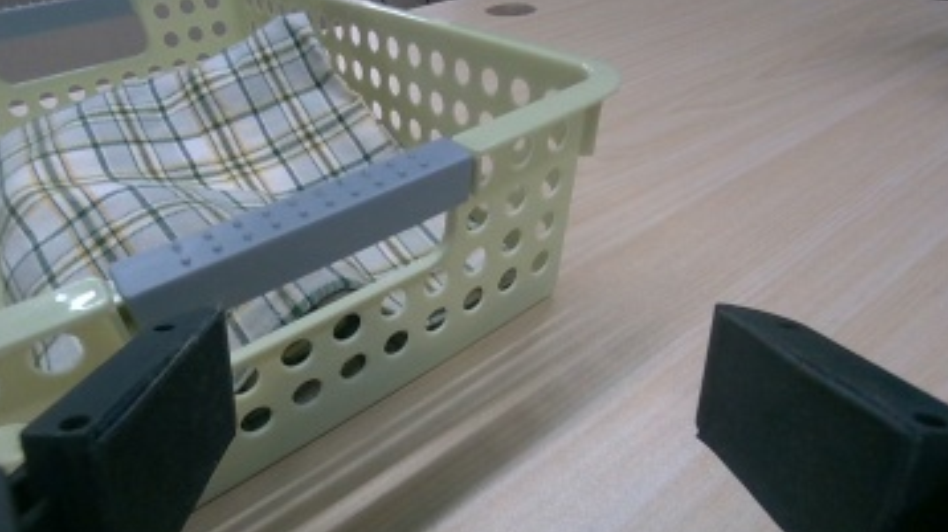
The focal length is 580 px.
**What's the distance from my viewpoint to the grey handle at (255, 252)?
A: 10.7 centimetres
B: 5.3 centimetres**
A

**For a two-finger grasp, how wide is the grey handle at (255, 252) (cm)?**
1.5 centimetres

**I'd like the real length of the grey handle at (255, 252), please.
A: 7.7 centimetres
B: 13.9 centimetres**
A

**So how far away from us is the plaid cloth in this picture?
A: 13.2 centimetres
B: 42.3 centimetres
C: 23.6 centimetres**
C

